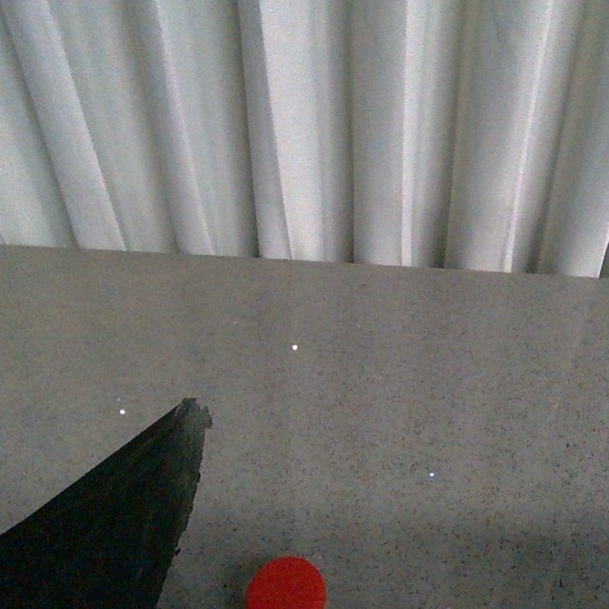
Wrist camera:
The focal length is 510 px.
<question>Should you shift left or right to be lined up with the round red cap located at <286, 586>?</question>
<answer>Left, no doubt.</answer>
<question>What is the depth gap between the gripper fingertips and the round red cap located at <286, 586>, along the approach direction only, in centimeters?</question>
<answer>6.2 cm along the approach axis.</answer>
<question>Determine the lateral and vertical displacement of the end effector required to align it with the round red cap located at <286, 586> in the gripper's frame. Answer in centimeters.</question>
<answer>You'd move 4.3 cm to the left and 16.0 cm down.</answer>
